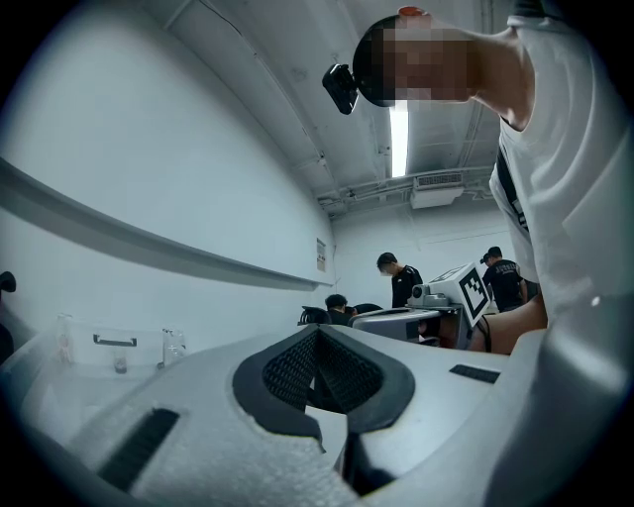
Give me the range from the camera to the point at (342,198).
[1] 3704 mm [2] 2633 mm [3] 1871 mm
2

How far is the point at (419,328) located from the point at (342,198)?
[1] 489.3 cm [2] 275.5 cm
2

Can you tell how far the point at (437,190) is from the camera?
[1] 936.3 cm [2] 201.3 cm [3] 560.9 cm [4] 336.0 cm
2

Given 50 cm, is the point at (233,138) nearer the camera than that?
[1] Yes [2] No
2

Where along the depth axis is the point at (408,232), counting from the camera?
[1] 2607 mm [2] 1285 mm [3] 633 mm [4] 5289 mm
1

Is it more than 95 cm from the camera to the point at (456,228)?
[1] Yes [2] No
1

